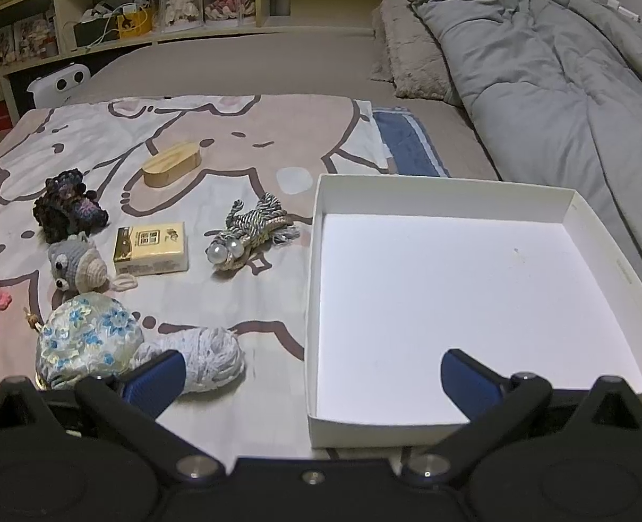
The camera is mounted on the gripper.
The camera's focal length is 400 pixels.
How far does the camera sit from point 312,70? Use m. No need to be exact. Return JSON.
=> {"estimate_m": 0.85}
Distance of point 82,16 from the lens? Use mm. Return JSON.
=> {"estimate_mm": 1030}
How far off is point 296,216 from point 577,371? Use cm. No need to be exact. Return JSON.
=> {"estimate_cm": 33}
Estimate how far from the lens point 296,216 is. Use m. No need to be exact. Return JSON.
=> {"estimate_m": 0.44}
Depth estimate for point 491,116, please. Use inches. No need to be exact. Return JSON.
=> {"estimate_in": 22}
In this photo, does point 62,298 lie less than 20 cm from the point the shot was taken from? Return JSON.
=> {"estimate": false}
